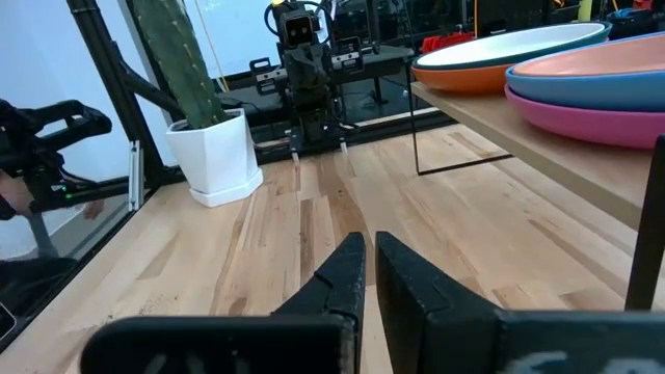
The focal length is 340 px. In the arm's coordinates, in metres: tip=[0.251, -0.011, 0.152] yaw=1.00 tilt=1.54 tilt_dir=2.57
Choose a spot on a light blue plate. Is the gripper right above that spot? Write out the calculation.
Light blue plate: at (631, 91)
Going straight down, the gripper lands: below the image
Error right in the image ≈ 0.128 m
Error up in the image ≈ 0.065 m
Image right, in the arm's axes = (cos(yaw), sin(yaw)) = (cos(1.00), sin(1.00)) = (0.540, 0.841)
Image up, in the arm's axes = (-sin(yaw), cos(yaw)) = (-0.841, 0.540)
Move = error right * image right + error up * image up = 0.128 * (0.540, 0.841) + 0.065 * (-0.841, 0.540) = (0.014, 0.143) m
Goal = tip + move = (0.251, -0.011) + (0.014, 0.143) = (0.265, 0.132) m
Distance to move = sqrt(0.014^2 + 0.143^2) = 0.144 m
Lined up (within 0.02 m)? 0.144 >= 0.02, so no
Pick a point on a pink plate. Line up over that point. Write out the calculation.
Pink plate: at (627, 129)
Going straight down, the gripper lands: below the image
Error right in the image ≈ 0.130 m
Error up in the image ≈ 0.066 m
Image right, in the arm's axes = (cos(yaw), sin(yaw)) = (cos(1.00), sin(1.00)) = (0.540, 0.841)
Image up, in the arm's axes = (-sin(yaw), cos(yaw)) = (-0.841, 0.540)
Move = error right * image right + error up * image up = 0.130 * (0.540, 0.841) + 0.066 * (-0.841, 0.540) = (0.015, 0.145) m
Goal = tip + move = (0.251, -0.011) + (0.015, 0.145) = (0.266, 0.134) m
Distance to move = sqrt(0.015^2 + 0.145^2) = 0.146 m
Lined up to begin with (within 0.02 m)? 0.146 >= 0.02, so no
